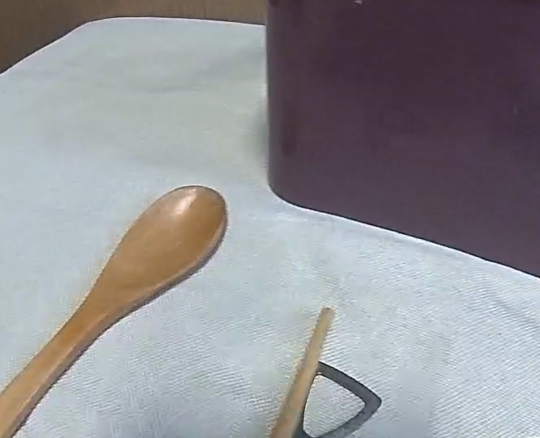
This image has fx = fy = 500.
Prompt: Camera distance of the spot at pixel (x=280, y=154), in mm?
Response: I'd estimate 186 millimeters.

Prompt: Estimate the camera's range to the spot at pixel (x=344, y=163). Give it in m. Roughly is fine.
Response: 0.18 meters, roughly.

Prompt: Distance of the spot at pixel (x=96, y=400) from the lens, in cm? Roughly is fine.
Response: 13 centimeters, roughly.

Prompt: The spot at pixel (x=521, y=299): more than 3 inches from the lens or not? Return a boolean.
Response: true

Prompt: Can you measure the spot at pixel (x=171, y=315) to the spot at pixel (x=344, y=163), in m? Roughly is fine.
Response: That's roughly 0.08 meters.

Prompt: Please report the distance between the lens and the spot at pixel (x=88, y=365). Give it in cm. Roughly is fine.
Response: Approximately 14 centimeters.

